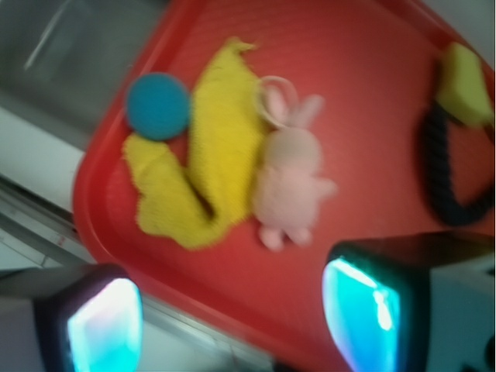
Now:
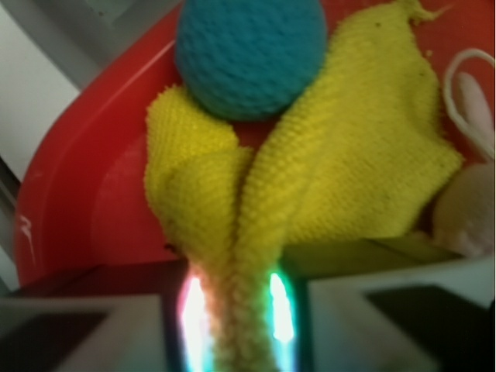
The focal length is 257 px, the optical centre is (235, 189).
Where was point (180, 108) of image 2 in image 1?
[140, 138]
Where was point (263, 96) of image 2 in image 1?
[176, 126]
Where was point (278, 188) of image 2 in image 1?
[194, 164]
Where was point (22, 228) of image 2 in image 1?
[80, 218]
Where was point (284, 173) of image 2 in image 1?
[195, 157]
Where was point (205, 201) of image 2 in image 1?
[165, 178]
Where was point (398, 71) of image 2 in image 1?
[242, 89]
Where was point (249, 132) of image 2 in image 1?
[177, 140]
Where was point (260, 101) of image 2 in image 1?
[176, 128]
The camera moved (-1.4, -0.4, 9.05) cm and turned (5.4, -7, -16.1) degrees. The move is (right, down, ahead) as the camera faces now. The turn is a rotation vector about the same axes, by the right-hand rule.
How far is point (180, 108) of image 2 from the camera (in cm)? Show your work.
In image 1: (140, 138)
Lens distortion: small
Without the rotation = (140, 138) rotated by (-5.4, 7, 16.1) degrees = (189, 145)
Parallax in y = 145 - 108 = 37 px
Pixels from centre = 145 - 189 = -44 px
Depth = (focal length * move down - pixels from centre * move ahead) / parallax = (257 * (-0.4) - (-44) * 9.05) / 37 = (-102.8 - (-398.2)) / 37 = 295.4 / 37 = 8.0 cm
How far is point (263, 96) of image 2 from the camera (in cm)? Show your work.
In image 1: (176, 126)
Lens distortion: small
Without the rotation = (176, 126) rotated by (-5.4, 7, 16.1) degrees = (224, 143)
Parallax in y = 143 - 96 = 47 px
Pixels from centre = 143 - 189 = -46 px
Depth = (focal length * move down - pixels from centre * move ahead) / parallax = (257 * (-0.4) - (-46) * 9.05) / 47 = (-102.8 - (-416.3)) / 47 = 313.5 / 47 = 6.7 cm
